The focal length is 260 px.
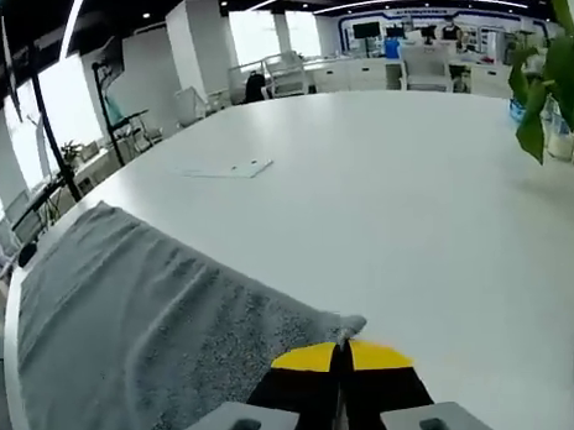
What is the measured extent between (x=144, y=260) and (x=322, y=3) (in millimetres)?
7468

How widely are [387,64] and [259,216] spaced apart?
2443mm

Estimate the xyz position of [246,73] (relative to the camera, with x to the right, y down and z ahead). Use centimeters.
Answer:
(-55.4, -171.9, 284.1)

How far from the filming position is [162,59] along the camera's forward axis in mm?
4040

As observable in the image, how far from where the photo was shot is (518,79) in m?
0.188

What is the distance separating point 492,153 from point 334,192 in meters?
0.237

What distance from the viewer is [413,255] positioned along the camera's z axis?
0.180 metres

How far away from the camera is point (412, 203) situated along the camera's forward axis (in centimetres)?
23.2

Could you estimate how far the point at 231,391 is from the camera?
0.131 metres

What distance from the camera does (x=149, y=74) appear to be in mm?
3940

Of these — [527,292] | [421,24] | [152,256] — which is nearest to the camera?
[527,292]

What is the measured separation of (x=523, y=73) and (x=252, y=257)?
0.381 metres

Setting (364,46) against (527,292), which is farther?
(364,46)

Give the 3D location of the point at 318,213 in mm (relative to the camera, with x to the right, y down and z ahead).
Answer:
(31, -2, 258)

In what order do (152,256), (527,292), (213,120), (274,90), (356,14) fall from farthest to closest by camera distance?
(356,14), (274,90), (213,120), (152,256), (527,292)

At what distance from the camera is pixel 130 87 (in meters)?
3.744

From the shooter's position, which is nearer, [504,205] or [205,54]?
[504,205]

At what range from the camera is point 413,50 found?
1865 mm

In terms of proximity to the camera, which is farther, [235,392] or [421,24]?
[421,24]

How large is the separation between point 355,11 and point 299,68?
474.9 centimetres

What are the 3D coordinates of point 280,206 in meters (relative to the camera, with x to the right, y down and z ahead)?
(-0.008, -0.009, 0.288)

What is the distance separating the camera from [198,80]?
381.8cm

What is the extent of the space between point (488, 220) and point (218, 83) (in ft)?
15.508
